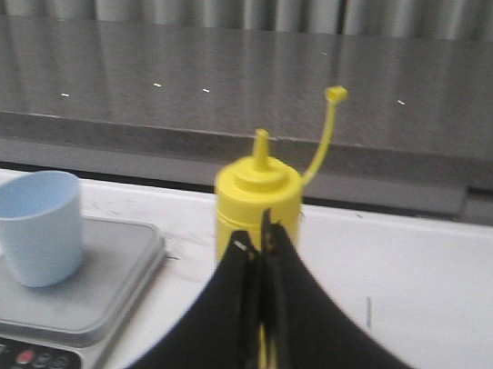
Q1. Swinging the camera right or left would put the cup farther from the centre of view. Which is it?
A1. Right

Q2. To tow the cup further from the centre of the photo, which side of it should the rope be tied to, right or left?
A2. Left

